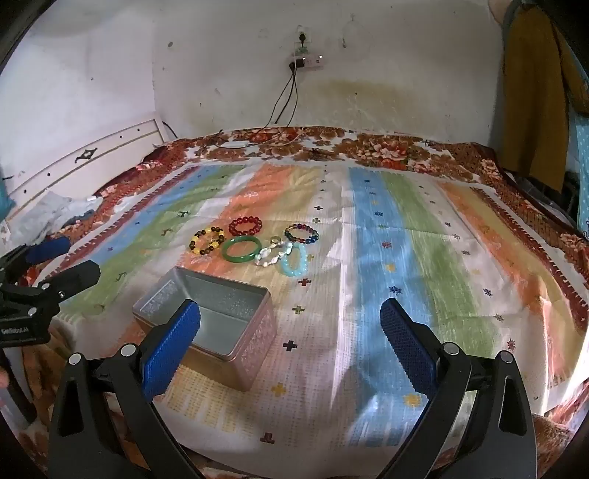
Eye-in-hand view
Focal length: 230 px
further back: the surface at <267, 338> or the surface at <130, 137>:
surface at <130, 137>
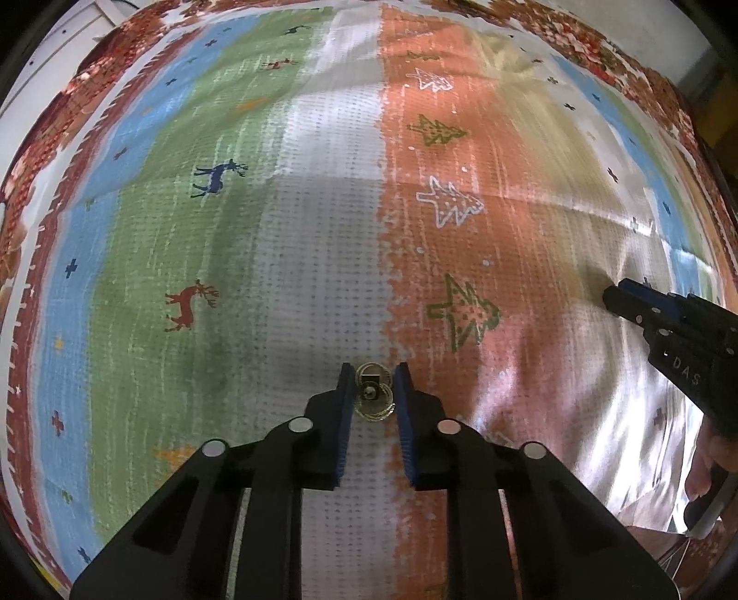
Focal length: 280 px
further back: the surface at <264, 291> or the surface at <416, 170>:
surface at <416, 170>
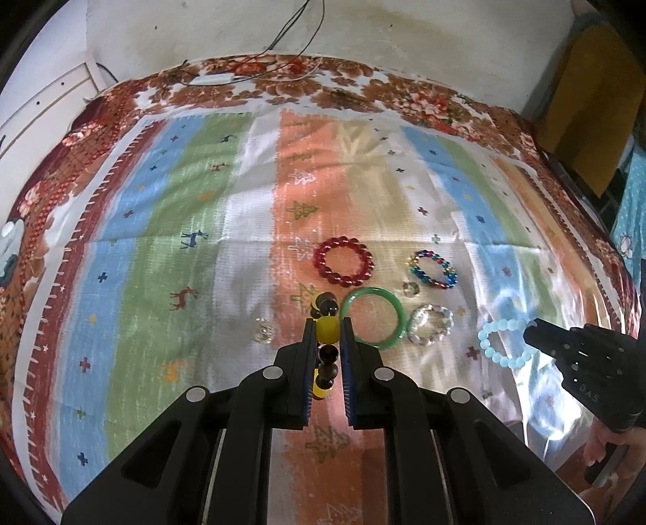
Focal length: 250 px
further back: the surface at <275, 117> or the surface at <230, 290>:
surface at <275, 117>
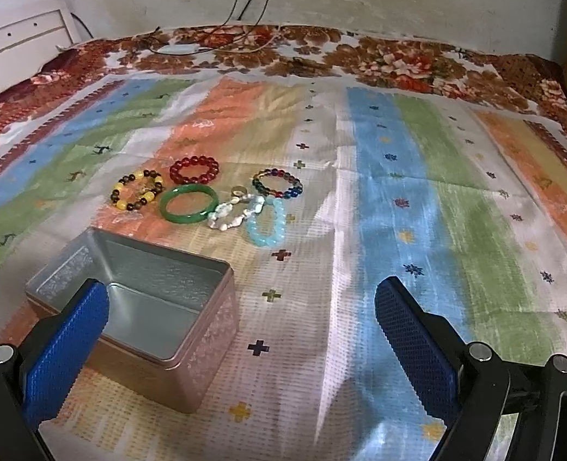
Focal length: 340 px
further back: the surface at <85, 328> or the surface at <231, 221>:
surface at <231, 221>
